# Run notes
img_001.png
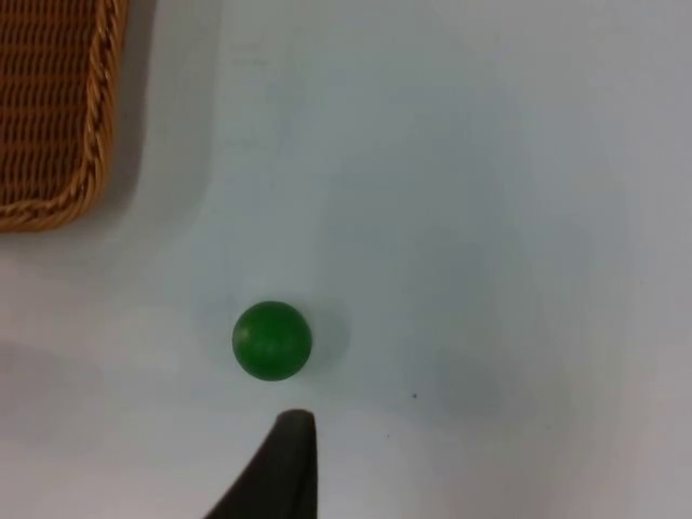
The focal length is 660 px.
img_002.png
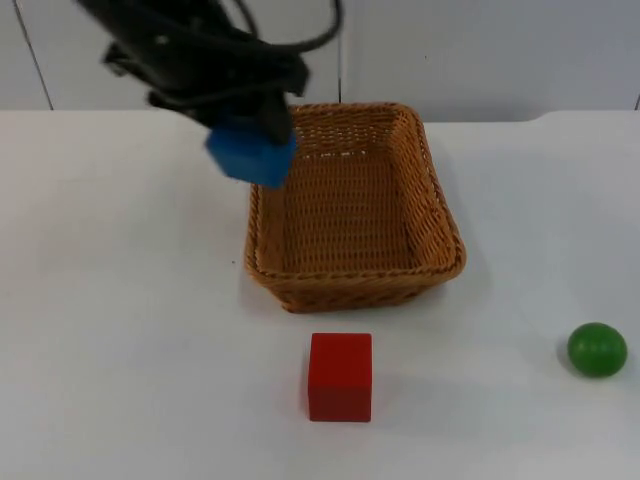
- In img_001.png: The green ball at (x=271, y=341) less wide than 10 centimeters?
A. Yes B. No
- A
